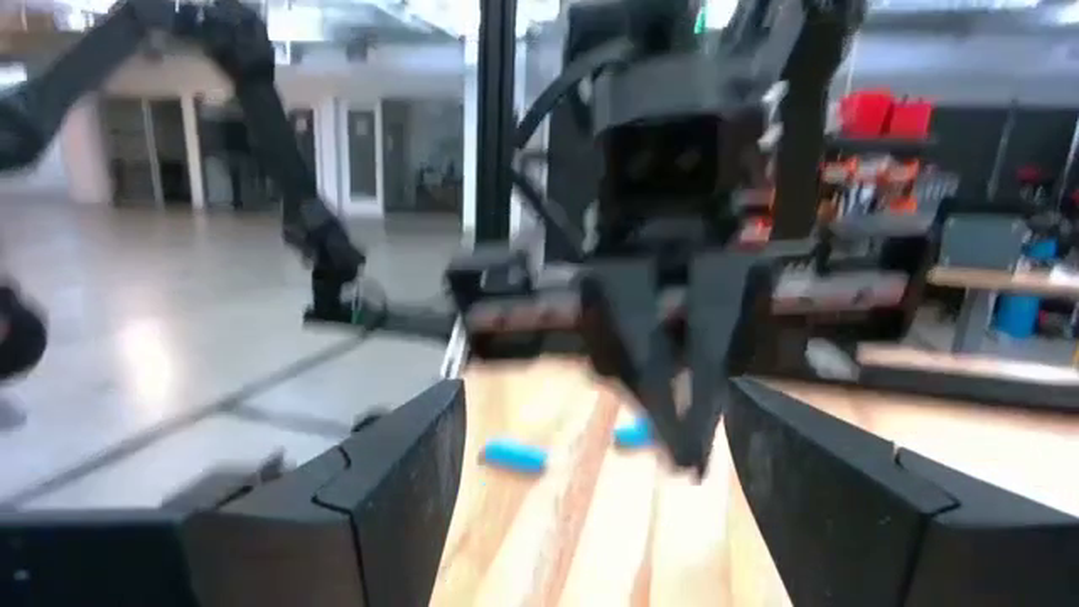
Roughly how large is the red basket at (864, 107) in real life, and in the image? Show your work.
Physical size ≈ 15.9 cm
Edges: (866, 91), (866, 137)
Apparent size = 137 - 91 = 46 px
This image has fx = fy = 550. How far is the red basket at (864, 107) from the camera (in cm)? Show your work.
Distance from the camera = focal length × physical size / apparent size = 550 × 15.9 / 46 = 190.1 cm
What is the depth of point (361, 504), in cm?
6.0
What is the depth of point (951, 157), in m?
3.91
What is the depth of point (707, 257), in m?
0.19
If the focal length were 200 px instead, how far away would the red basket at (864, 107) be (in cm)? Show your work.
Distance from the camera = focal length × physical size / apparent size = 200 × 15.9 / 46 = 69.1 cm
